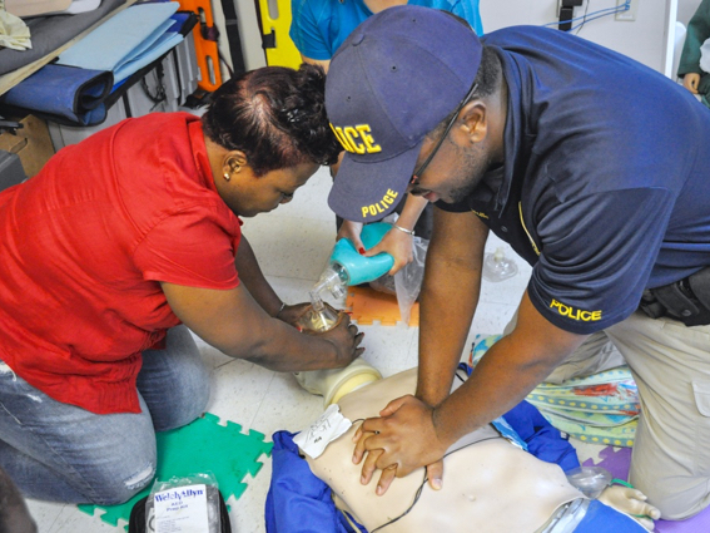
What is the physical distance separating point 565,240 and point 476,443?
0.64 m

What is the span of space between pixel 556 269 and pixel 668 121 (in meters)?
0.28

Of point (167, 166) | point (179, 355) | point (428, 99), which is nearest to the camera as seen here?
point (428, 99)

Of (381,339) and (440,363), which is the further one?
(381,339)

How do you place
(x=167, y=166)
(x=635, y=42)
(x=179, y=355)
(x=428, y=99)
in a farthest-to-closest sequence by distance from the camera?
1. (x=635, y=42)
2. (x=179, y=355)
3. (x=167, y=166)
4. (x=428, y=99)

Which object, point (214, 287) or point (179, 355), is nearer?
point (214, 287)

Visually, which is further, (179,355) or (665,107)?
(179,355)

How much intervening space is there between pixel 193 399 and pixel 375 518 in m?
0.77

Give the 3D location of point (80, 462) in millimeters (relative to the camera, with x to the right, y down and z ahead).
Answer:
(-687, 489, 1716)

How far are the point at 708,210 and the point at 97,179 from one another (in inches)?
45.6

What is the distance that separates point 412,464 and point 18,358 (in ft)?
3.00

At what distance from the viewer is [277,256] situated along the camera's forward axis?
2688 mm

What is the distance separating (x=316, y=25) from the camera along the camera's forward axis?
216 cm

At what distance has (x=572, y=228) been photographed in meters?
1.03

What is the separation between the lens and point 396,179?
3.46ft

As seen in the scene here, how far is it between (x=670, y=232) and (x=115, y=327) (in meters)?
1.18

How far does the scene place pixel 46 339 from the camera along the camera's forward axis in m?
1.55

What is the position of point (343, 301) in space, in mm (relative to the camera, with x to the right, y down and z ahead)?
(-40, 125, 2430)

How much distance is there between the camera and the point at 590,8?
10.6ft

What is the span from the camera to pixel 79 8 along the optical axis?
3121 millimetres

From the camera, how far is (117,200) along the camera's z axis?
53.1 inches

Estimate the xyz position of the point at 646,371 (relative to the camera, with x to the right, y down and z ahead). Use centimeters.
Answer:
(70, 25, 163)

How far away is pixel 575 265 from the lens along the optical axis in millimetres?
1072
